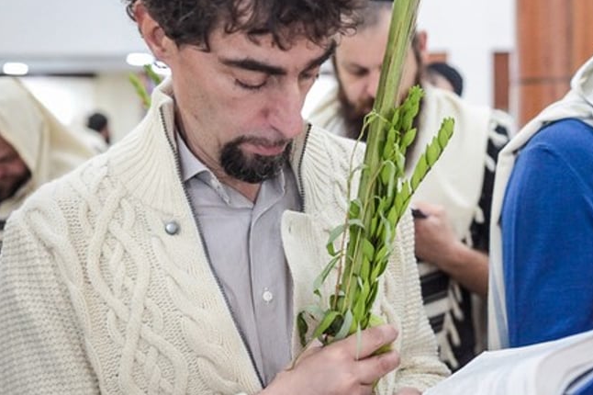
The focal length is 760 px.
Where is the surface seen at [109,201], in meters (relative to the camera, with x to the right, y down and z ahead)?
(-0.25, 0.00, 1.04)

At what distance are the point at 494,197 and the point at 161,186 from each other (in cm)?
66

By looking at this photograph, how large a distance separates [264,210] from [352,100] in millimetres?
883

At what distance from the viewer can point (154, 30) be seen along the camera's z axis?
42.3 inches

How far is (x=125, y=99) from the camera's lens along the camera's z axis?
12170mm

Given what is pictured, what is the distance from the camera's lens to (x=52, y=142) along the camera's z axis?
2.84m

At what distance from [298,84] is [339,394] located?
1.32 feet

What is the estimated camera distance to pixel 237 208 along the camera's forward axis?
3.65 feet

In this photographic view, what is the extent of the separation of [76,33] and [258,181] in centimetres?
714

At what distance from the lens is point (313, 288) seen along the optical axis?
1.01m

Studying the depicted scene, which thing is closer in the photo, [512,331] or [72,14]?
[512,331]

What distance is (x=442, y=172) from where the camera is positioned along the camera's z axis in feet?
6.42

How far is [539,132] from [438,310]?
70cm

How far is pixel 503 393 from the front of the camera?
66 cm

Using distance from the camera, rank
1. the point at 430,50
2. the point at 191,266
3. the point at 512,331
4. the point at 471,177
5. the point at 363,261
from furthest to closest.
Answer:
the point at 430,50
the point at 471,177
the point at 512,331
the point at 191,266
the point at 363,261

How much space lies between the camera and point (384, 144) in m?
0.84

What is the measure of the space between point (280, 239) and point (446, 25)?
671 cm

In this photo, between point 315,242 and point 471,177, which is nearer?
point 315,242

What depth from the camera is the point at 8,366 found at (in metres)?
0.99

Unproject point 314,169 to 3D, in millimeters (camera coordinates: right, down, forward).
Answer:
(28, -43, 1159)

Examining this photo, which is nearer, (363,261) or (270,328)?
(363,261)

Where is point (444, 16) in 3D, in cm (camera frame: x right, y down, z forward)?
(147, -180, 739)

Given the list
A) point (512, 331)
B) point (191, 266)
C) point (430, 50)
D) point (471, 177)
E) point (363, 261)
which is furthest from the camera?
point (430, 50)
